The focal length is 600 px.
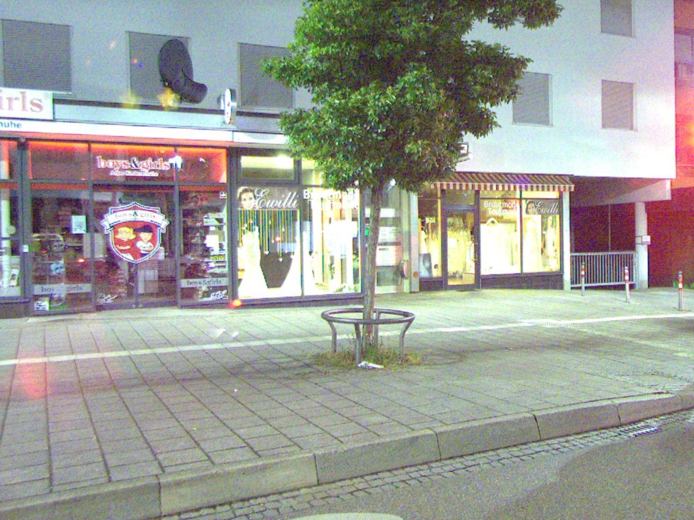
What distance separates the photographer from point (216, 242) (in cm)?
1263

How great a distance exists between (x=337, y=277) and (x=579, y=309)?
18.4ft

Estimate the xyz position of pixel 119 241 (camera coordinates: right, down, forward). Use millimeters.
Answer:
(-4168, -340, 11526)

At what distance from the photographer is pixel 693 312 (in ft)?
41.4

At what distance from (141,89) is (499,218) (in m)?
11.4

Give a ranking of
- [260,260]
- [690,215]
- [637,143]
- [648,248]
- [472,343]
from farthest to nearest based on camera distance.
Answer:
[648,248], [690,215], [637,143], [260,260], [472,343]

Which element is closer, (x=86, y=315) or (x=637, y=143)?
(x=86, y=315)

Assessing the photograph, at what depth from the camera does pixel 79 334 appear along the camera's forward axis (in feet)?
28.9

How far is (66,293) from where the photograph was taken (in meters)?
13.8

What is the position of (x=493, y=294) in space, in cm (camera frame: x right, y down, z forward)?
(367, 84, 1489)

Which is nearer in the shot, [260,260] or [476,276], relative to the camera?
[260,260]

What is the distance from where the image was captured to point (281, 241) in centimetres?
1549

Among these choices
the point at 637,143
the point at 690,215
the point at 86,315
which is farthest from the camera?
the point at 690,215

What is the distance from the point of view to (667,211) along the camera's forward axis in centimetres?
2132

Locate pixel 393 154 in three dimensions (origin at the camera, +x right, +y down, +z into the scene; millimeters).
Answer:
(530, -1134, 6715)

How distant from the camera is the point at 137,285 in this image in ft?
44.8

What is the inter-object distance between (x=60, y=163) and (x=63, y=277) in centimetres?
268

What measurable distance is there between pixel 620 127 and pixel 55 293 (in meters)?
16.5

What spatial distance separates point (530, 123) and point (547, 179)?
173 centimetres

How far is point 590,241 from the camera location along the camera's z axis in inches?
977

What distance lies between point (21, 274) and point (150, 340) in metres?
3.78

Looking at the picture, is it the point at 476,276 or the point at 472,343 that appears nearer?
the point at 472,343

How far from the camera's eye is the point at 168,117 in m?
10.9
